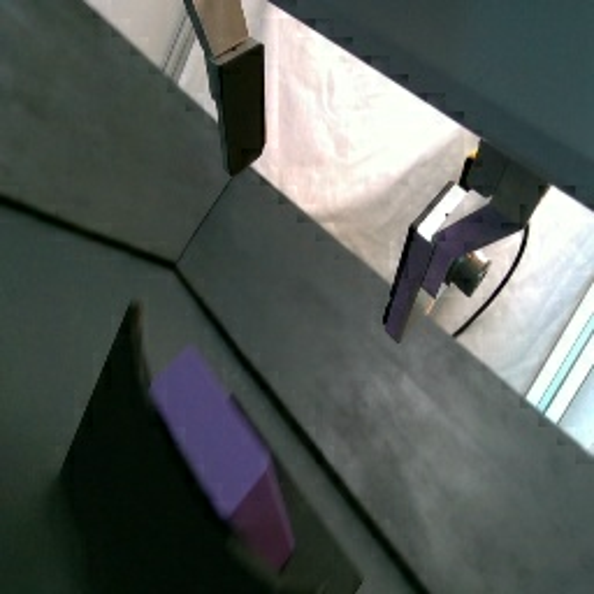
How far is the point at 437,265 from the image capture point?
13.6 centimetres

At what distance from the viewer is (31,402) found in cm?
19.3

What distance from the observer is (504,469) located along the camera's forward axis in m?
0.337

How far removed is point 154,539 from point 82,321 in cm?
18.5

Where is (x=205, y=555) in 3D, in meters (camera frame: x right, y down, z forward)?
(-0.029, 0.066, 0.124)

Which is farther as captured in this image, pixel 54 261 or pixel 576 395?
pixel 576 395

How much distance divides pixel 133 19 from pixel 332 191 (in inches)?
22.91

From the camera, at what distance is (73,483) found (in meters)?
0.169

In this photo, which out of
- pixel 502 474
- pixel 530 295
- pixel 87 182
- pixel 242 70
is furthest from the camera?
pixel 530 295

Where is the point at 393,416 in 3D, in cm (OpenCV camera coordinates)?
(10.4, 8.9, 36.7)

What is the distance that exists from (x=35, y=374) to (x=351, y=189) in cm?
50.2

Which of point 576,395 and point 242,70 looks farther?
point 576,395

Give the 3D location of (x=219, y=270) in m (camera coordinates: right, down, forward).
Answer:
(-0.094, -0.029, 0.482)

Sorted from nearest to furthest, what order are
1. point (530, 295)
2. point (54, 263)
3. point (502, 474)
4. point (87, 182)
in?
point (54, 263) → point (502, 474) → point (87, 182) → point (530, 295)

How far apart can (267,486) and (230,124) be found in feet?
0.463

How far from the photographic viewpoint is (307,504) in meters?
0.214

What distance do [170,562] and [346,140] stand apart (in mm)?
594

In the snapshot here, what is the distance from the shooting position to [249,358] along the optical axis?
405mm

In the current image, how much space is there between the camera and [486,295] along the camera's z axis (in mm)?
507

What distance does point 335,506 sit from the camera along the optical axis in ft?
1.015

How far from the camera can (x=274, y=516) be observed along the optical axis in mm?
151

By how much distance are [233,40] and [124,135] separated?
0.310m

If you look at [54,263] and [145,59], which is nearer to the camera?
[54,263]
